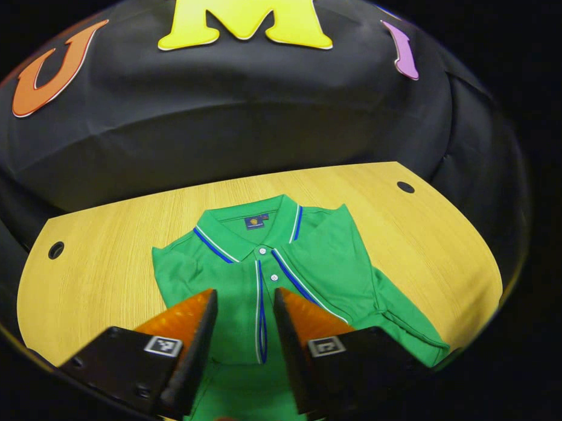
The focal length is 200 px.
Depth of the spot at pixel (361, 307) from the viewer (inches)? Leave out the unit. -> 6.7
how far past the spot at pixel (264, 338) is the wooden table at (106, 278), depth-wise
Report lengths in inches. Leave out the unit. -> 1.0
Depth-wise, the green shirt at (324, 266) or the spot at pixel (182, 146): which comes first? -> green shirt at (324, 266)
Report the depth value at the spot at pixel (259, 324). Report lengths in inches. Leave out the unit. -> 6.1
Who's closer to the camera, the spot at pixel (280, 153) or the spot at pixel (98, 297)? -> spot at pixel (98, 297)
